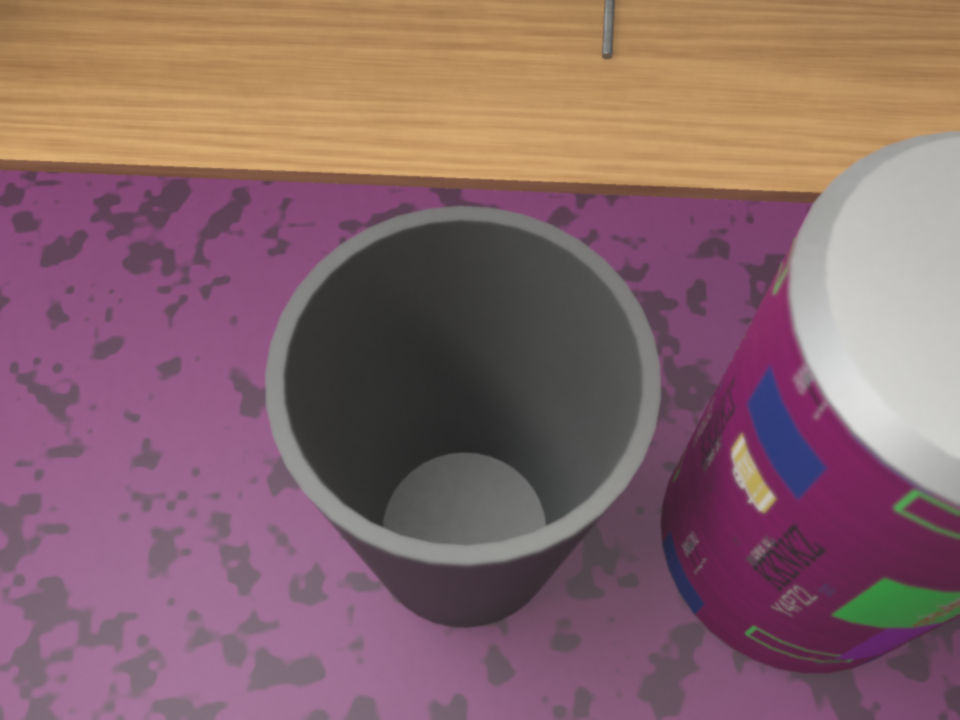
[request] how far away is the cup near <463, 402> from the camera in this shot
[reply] around 241 millimetres
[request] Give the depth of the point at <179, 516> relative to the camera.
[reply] around 259 millimetres
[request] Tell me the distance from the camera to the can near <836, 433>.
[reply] around 148 millimetres
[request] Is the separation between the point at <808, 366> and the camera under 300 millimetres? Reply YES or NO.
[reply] YES
